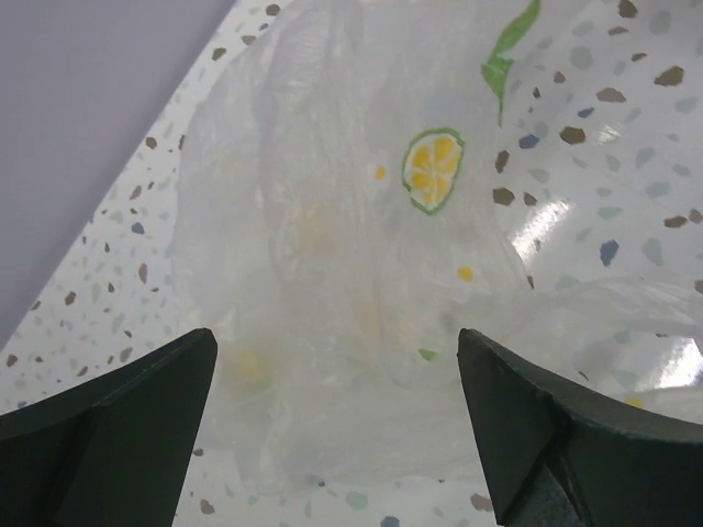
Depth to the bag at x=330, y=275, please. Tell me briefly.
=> The camera depth at the bag at x=330, y=275 is 38.1 cm.
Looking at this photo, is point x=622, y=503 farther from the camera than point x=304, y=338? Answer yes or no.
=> No.
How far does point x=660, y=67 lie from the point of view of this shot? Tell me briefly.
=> Point x=660, y=67 is at a depth of 32.1 cm.
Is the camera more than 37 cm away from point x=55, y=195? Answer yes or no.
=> Yes.
